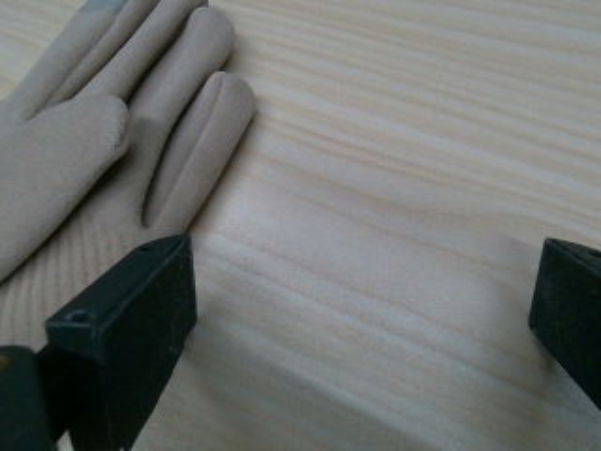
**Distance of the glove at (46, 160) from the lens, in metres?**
0.111

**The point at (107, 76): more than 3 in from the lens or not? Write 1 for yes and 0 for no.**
1

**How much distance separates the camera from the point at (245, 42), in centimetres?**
15.0

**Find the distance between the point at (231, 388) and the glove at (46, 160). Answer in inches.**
3.0

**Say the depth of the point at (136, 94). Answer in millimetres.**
131

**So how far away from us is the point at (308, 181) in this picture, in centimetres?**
12.2

